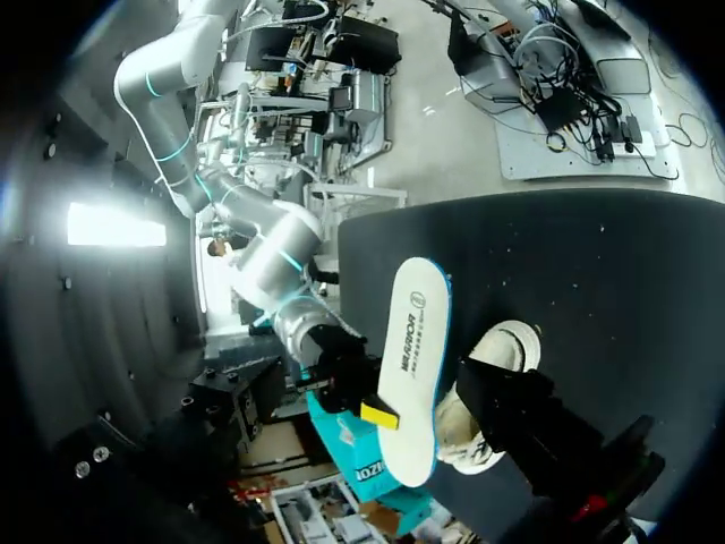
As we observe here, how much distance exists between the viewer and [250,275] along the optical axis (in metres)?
0.343

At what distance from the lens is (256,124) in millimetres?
2672

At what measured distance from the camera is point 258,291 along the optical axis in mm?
350

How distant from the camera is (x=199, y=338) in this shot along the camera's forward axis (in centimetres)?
364.6

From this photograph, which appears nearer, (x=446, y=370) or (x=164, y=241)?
(x=446, y=370)

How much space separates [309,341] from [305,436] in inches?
133.98

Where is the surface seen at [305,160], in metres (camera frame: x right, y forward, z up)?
(-0.865, 2.908, 1.602)

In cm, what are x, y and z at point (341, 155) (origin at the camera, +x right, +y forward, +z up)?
(-29.1, 231.7, 130.5)

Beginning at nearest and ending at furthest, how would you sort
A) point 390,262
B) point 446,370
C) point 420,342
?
point 420,342 < point 446,370 < point 390,262

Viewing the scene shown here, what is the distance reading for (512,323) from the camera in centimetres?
24.6

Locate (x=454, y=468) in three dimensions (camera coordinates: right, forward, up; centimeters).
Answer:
(17.3, 34.4, -38.2)

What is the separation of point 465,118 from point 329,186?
2.883 feet

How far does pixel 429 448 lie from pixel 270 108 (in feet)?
7.779

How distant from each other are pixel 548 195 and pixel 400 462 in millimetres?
332

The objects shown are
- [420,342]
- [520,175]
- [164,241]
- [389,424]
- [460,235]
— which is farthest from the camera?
[164,241]

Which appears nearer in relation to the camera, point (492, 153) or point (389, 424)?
point (389, 424)

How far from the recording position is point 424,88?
1226 mm

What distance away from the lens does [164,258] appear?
2.988 m

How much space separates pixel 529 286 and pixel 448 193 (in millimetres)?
1136

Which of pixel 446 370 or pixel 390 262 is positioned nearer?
pixel 446 370

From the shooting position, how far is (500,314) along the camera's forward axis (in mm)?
276

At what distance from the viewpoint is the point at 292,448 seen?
256.2 cm

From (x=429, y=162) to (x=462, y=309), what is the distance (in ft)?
4.166
